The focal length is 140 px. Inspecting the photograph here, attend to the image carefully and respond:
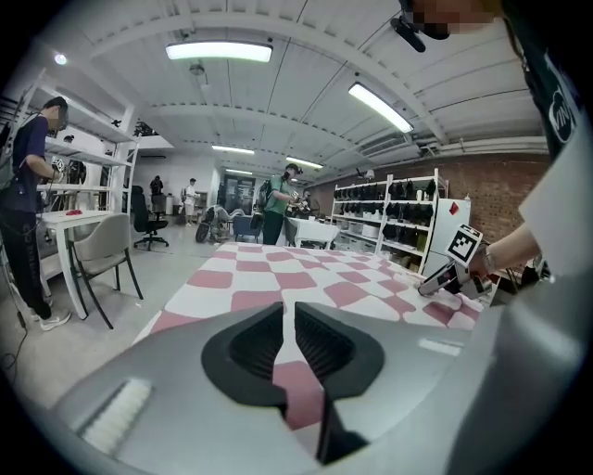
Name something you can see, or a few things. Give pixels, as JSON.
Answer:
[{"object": "shelf", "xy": [93, 188]}]

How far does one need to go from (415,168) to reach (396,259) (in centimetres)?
220.5

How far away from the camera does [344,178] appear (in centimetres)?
484.7

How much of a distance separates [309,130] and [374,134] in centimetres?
147.9

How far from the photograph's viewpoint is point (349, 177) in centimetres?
460.1

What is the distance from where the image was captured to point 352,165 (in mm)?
4310

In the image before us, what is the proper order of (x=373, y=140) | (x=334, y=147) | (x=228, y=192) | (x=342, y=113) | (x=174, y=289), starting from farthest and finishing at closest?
(x=228, y=192) > (x=334, y=147) > (x=373, y=140) > (x=342, y=113) > (x=174, y=289)

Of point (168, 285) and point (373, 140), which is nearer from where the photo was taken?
point (168, 285)

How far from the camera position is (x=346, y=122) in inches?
92.54

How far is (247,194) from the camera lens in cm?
484.4

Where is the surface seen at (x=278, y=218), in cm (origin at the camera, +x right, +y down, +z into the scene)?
(-19.8, -24.2, 206.8)

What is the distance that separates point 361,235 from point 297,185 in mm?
3065

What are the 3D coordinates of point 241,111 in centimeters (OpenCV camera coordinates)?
(-104.2, -255.5, 224.8)

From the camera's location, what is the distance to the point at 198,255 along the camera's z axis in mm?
2133

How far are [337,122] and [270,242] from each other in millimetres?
2829

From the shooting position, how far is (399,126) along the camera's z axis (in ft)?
4.992

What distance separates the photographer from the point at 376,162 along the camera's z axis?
10.871 feet

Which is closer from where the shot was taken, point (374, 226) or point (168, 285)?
point (168, 285)
